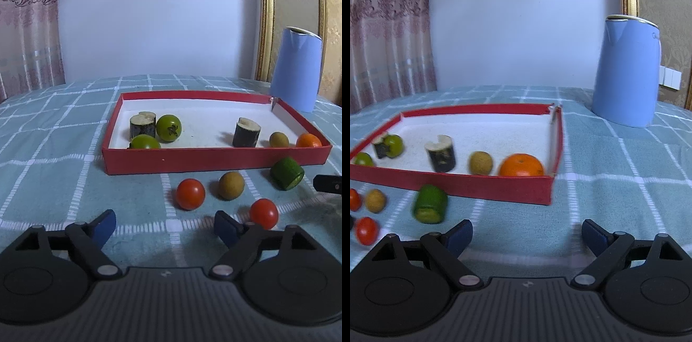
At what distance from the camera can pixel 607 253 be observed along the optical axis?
6.9 cm

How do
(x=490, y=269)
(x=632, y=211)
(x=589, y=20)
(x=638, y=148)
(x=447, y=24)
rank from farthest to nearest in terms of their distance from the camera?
(x=447, y=24), (x=589, y=20), (x=638, y=148), (x=632, y=211), (x=490, y=269)

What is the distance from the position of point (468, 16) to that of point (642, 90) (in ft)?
3.75

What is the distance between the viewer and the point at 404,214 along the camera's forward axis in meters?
0.17

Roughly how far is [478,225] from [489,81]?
114.1 centimetres

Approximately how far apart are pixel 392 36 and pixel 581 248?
1461mm

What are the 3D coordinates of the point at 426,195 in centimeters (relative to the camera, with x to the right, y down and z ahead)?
(-8.4, 2.1, 15.9)

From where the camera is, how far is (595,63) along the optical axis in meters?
0.84

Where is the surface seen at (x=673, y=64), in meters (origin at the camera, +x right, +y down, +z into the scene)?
(0.674, -0.481, 0.581)

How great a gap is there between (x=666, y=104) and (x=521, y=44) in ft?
2.59

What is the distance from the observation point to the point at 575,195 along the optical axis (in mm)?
192

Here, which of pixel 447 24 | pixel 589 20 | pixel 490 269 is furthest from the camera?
pixel 447 24

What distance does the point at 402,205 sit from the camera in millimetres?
186

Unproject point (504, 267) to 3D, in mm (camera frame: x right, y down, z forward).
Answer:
(-13, 71, 134)

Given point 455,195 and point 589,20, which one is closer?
point 455,195

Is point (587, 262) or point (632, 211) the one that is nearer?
point (587, 262)

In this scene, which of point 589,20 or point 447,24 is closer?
point 589,20

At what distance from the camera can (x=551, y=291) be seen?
5.0 cm

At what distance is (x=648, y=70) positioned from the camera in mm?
284

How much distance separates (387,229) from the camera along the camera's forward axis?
0.16 m

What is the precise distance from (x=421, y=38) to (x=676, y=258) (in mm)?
1598

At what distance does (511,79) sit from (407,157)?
3.151ft

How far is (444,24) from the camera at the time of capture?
0.97 meters
